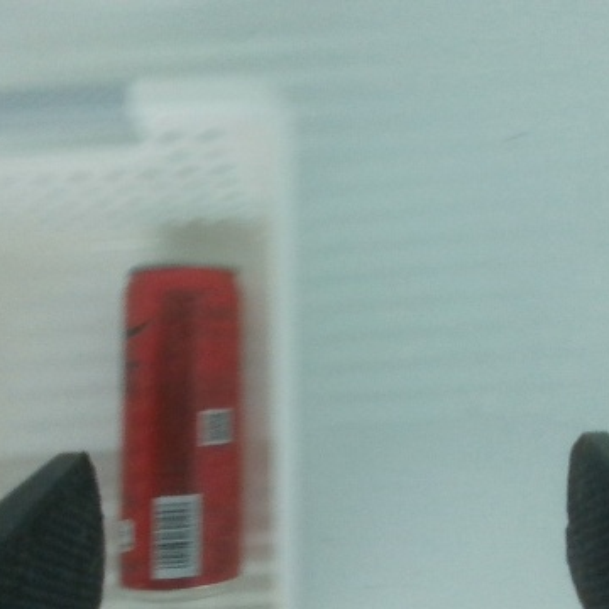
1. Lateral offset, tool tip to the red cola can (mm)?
57mm left
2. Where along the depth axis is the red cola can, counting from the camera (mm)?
Around 307mm
